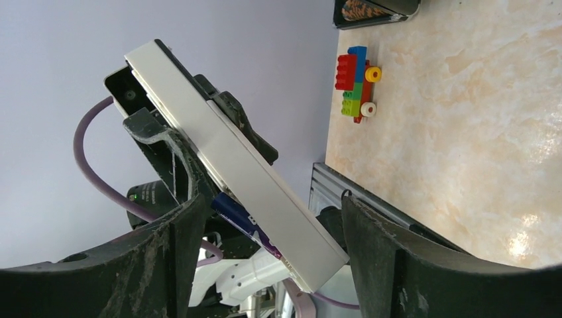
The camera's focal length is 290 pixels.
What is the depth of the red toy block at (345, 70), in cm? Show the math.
Actual span ~ 6.4 cm
Endpoints: (344, 89), (347, 54)
Span in the image = sqrt((347 - 344)**2 + (89 - 54)**2) = 35 px
Distance = focal length * actual span / span in the image = 290 * 6.4 / 35 = 53.0 cm
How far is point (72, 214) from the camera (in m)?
0.631
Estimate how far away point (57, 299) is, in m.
0.051
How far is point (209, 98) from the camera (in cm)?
14.3
